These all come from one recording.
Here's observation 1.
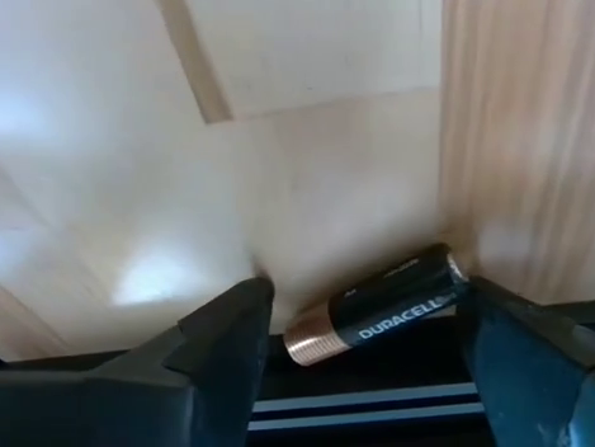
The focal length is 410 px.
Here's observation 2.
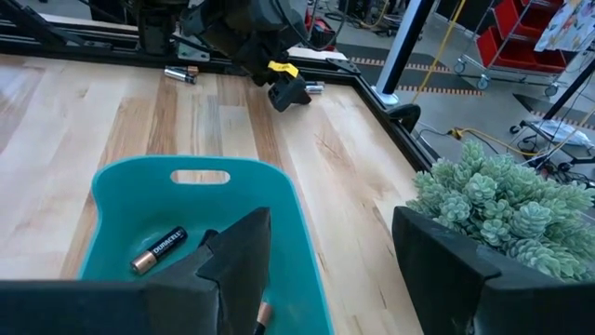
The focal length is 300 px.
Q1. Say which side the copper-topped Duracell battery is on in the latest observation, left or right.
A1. left

